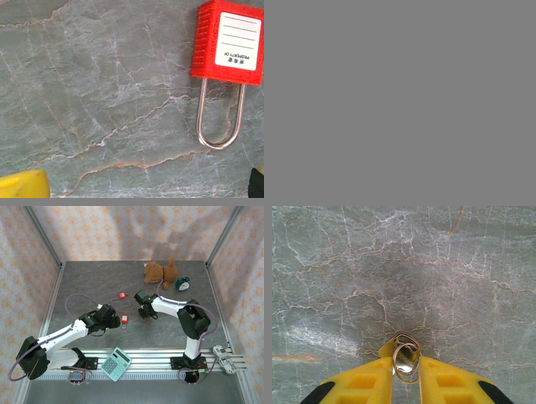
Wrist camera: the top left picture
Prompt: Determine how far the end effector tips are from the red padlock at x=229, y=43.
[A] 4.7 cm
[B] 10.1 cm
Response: [B] 10.1 cm

